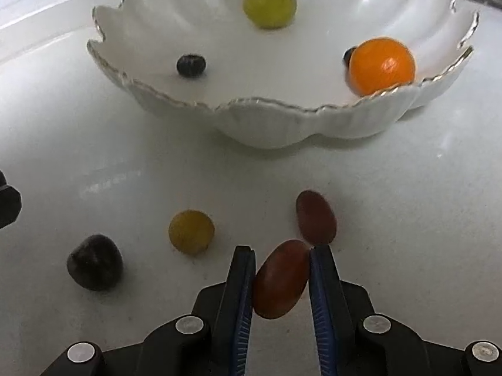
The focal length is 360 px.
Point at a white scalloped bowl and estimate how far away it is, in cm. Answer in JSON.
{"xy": [276, 119], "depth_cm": 15.6}
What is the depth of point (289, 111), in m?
0.150
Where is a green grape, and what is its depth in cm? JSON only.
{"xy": [269, 2], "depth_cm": 28.9}
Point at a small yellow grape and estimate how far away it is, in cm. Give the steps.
Location: (191, 231)
Opposite edges: (184, 254), (198, 210)
Apparent size = √((198 − 184)² + (254 − 210)²) = 46 px
True size ≈ 2.3 cm
Distance from the camera = focal length × true size / apparent size = 360 × 2.3 / 46 = 18.0 cm
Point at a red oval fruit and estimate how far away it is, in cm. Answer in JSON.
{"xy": [280, 278], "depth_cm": 9.9}
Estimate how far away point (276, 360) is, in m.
0.141
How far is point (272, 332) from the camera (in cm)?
15.0
